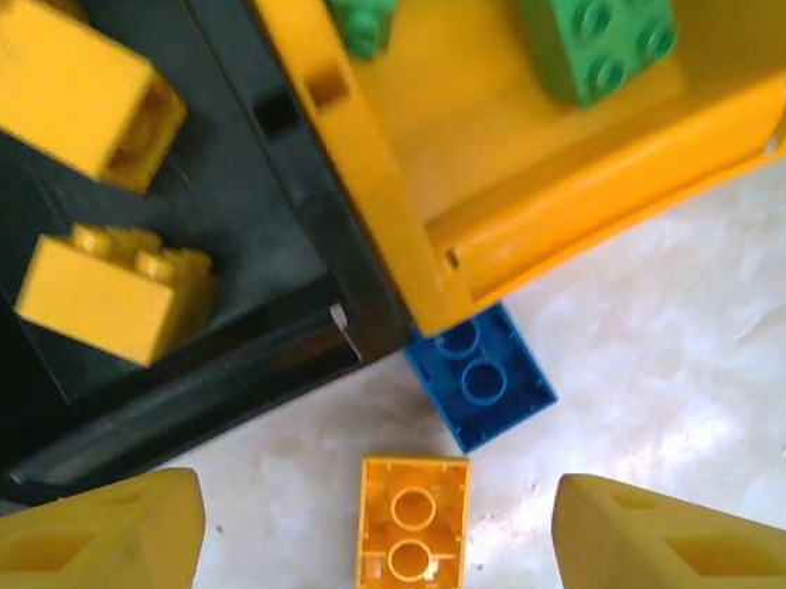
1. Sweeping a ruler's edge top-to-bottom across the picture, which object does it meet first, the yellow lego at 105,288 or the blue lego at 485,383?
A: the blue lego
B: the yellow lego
B
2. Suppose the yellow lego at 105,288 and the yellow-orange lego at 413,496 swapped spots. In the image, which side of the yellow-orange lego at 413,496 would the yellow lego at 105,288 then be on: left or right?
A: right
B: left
A
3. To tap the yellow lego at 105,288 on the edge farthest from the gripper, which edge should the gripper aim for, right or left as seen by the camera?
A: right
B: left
B
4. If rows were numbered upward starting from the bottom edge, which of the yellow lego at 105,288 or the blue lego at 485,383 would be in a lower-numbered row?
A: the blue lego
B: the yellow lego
A
